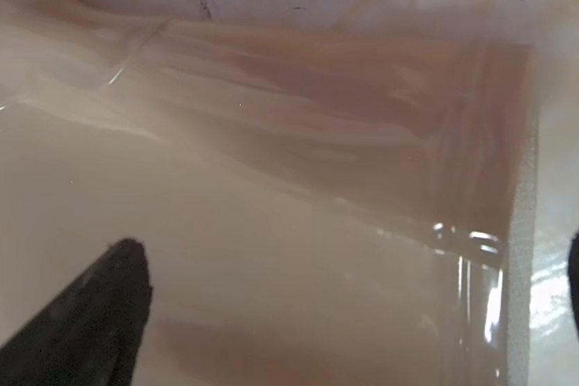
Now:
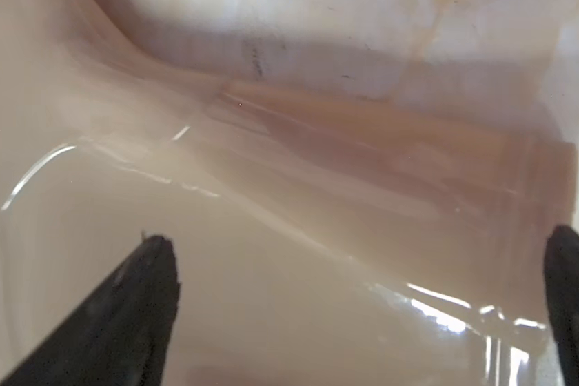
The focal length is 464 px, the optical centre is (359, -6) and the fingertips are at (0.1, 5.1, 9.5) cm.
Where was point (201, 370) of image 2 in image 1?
[182, 328]
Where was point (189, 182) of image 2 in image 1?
[131, 126]
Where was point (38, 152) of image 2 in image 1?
out of view
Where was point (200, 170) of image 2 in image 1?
[143, 114]
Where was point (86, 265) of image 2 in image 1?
[36, 225]
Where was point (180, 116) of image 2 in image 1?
[113, 59]
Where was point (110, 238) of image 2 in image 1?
[57, 196]
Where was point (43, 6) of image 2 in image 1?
out of view
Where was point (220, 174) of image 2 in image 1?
[165, 117]
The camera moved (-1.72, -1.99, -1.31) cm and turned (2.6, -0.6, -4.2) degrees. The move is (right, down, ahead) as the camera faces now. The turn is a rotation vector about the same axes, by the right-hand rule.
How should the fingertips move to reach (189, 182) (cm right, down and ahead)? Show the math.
Same point in image 1: (131, 126)
Lens distortion: small
With the camera's turn undone = (131, 126) rotated by (-2.6, 0.6, 4.2) degrees = (124, 131)
Disparity in x = 124 - 189 = -65 px
Pixels from centre = 124 - 359 = -235 px
Depth = (focal length × move right - pixels from centre × move ahead) / disparity = (464 × (-1.72) - (-235) × (-1.31)) / (-65) = (-798.08 - 307.85) / (-65) = -1105.93 / (-65) = 17.0 cm
Right of the camera ≈ -6.3 cm
Down from the camera ≈ 6.5 cm
Offset = (right, down, depth) - fingertips = (-6.3, 6.5, 17.0) - (0.1, 5.1, 9.5) = (-6.4, 1.4, 7.5) cm
If I closed now, would that point be between the fingertips? no
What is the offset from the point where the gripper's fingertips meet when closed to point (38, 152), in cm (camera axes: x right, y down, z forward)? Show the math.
Same point in image 1: out of view, so can't triangulate
Depth by eye ≈ 18.8 cm
Right of the camera ≈ -13.0 cm
Down from the camera ≈ 6.0 cm
Offset = (right, down, depth) - fingertips = (-13.0, 6.0, 18.8) - (0.1, 5.1, 9.5) = (-13.1, 0.9, 9.3) cm
If I closed now, would that point be between the fingertips? no
